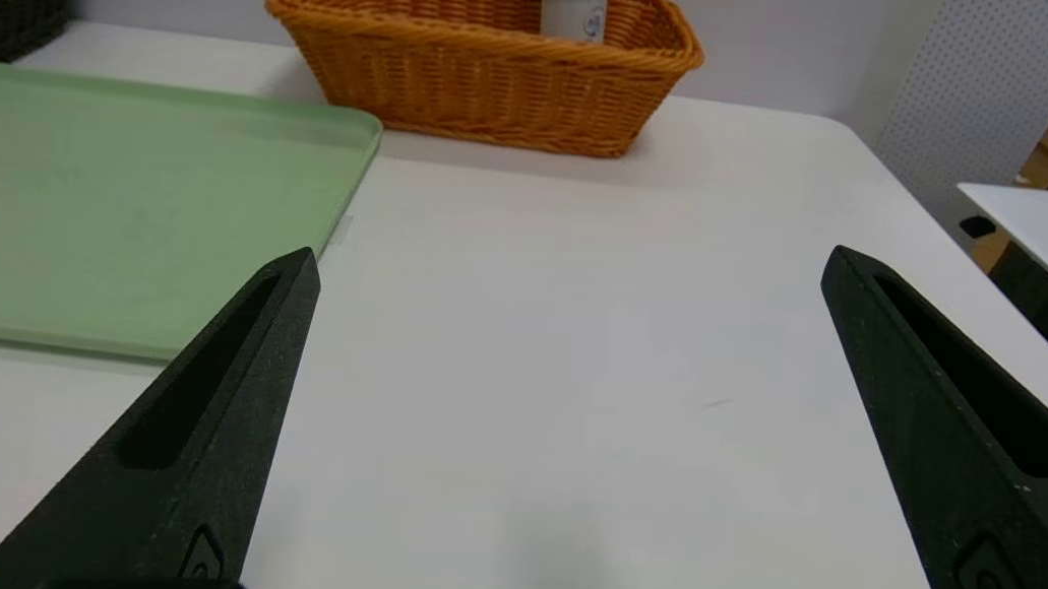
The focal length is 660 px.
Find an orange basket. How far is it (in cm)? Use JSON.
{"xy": [427, 52], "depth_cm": 42.6}
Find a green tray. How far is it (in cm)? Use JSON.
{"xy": [79, 202], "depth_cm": 36.2}
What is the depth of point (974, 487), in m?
0.082
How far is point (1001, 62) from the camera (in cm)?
132.7
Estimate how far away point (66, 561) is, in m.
0.065
